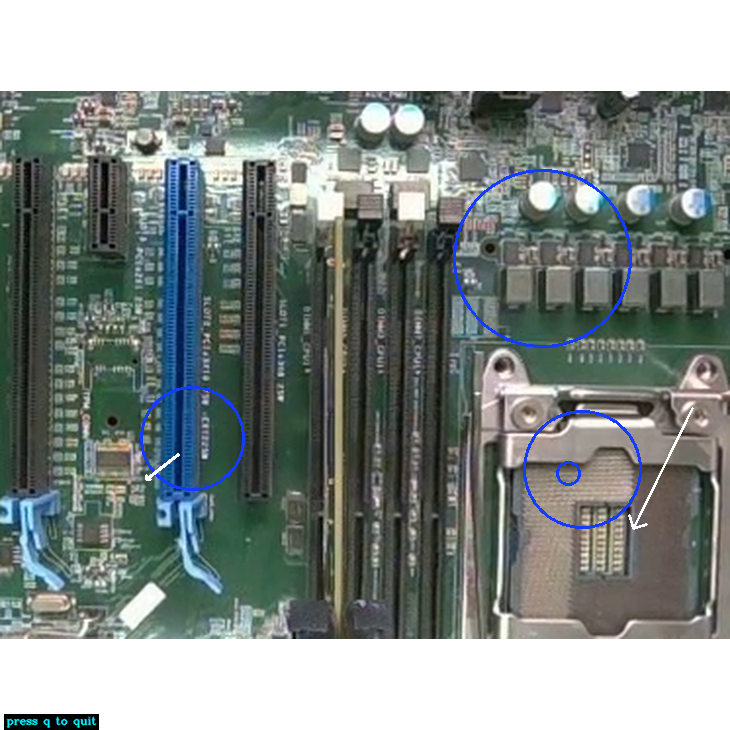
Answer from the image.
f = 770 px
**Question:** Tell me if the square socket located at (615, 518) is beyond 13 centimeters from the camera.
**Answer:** yes

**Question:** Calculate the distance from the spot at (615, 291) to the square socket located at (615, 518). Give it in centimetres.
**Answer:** 6.2

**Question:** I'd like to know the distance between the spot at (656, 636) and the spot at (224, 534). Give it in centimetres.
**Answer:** 12.1

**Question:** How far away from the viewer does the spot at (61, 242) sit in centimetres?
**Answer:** 20.5

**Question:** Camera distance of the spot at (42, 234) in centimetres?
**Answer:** 20.2

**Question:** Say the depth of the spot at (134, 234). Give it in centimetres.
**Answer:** 20.7

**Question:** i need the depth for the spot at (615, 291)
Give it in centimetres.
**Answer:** 21.6

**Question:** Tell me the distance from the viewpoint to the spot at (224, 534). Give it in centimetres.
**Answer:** 20.8

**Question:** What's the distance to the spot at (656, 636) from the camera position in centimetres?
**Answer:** 21.4

